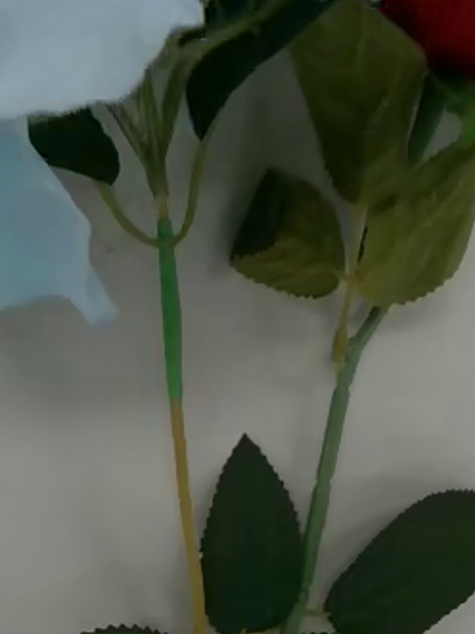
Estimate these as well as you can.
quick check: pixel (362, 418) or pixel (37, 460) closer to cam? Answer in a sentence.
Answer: Of pixel (362, 418) and pixel (37, 460), nearest the camera position is pixel (37, 460).
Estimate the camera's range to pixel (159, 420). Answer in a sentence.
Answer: By my estimate, pixel (159, 420) is 215 millimeters from the camera.
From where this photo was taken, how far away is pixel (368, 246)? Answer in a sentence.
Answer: Pixel (368, 246) has a depth from the camera of 209 millimeters.
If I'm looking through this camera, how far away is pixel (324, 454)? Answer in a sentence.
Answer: In camera coordinates, pixel (324, 454) has a depth of 230 millimeters.
